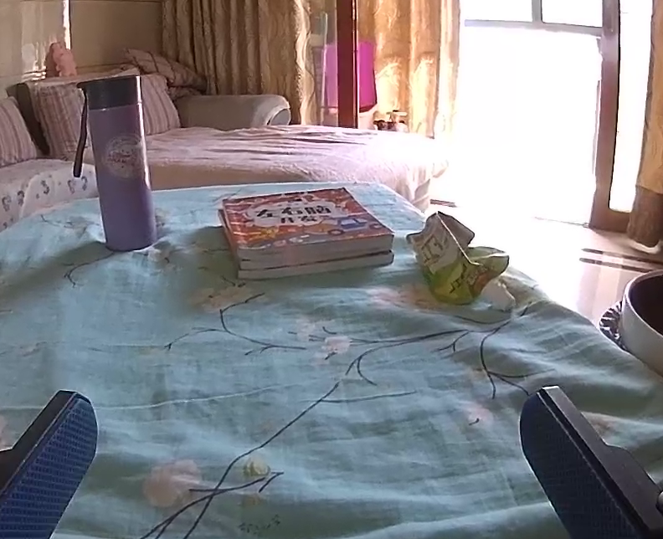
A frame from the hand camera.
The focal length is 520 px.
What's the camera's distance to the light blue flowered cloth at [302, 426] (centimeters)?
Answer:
29.0 centimeters
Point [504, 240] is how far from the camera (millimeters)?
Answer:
2092 millimeters
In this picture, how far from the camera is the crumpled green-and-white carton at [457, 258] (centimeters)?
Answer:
46.2 centimeters
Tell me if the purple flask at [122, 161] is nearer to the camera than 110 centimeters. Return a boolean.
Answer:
True
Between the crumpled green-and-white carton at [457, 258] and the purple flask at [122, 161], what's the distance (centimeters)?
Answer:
36.4 centimeters
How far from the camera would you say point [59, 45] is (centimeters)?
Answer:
226.9 centimeters
